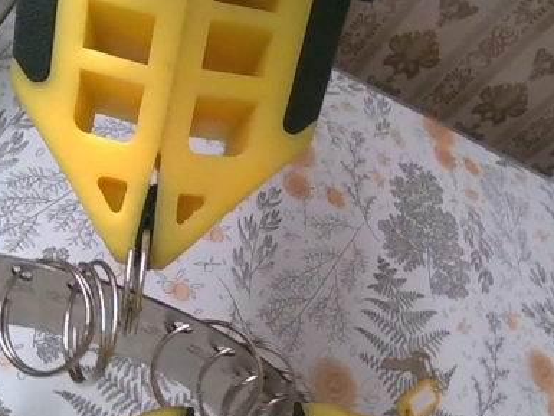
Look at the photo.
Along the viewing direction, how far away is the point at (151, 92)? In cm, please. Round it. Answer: about 9 cm
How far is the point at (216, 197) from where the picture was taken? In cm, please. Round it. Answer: about 10 cm
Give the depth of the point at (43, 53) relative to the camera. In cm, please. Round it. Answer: about 9 cm
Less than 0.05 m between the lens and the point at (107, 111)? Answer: no
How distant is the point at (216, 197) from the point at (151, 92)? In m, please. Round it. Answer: about 0.02 m
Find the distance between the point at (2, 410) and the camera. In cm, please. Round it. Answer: about 29 cm
